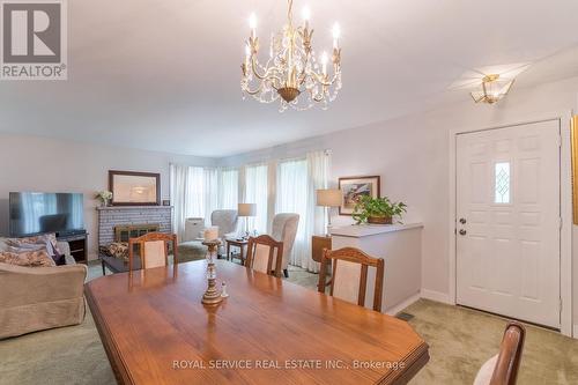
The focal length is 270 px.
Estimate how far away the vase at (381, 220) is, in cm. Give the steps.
Endpoints: (367, 220), (392, 220)
Physical size ≈ 29.3 cm
Size in the image = 392 - 367 = 25 px
Depth = focal length · physical size / size in the image = 270 · 29.3 / 25 = 316.4 cm
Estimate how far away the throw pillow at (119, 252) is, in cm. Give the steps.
Endpoints: (108, 250), (128, 250)
Physical size ≈ 31.9 cm
Size in the image = 128 - 108 = 20 px
Depth = focal length · physical size / size in the image = 270 · 31.9 / 20 = 430.6 cm
